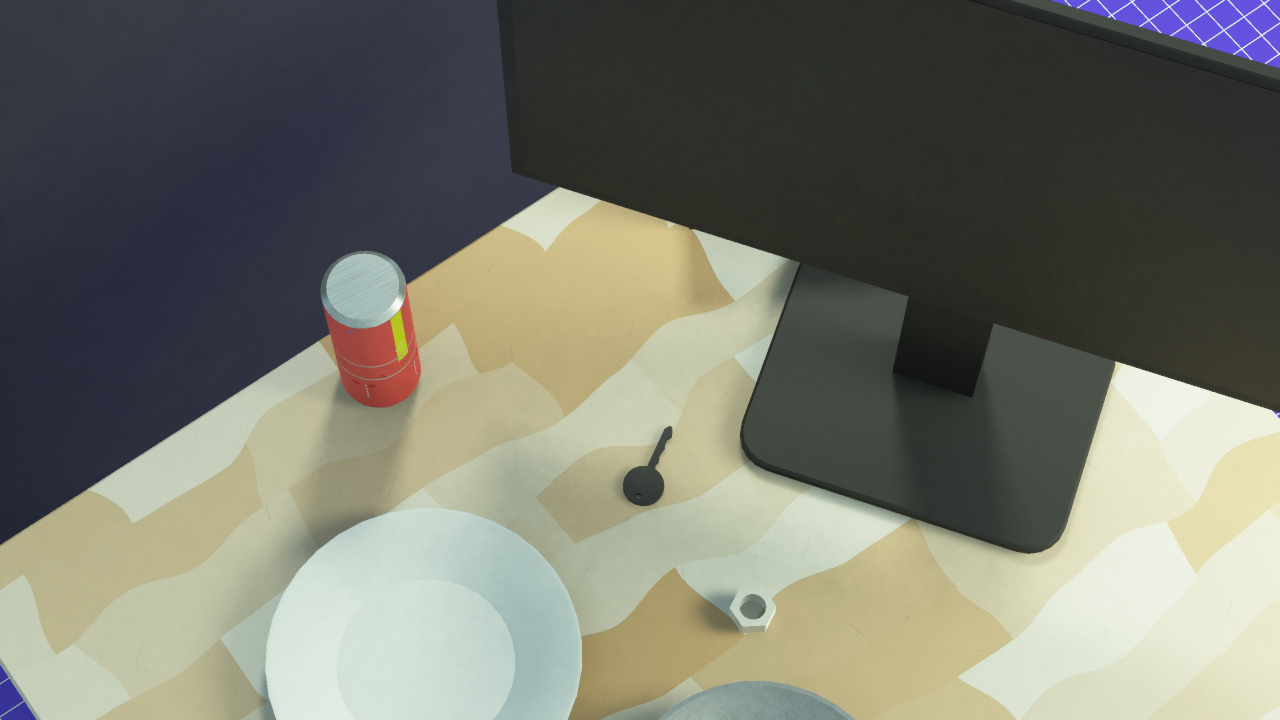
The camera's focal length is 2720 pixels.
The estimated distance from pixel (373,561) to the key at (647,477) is 0.2 m.
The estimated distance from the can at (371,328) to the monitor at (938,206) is 0.4 m.
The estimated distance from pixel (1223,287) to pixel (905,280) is 0.2 m.
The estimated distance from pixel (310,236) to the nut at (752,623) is 0.8 m.
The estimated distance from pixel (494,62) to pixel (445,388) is 0.6 m.
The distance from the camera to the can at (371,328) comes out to 1.7 m.
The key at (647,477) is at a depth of 1.8 m.
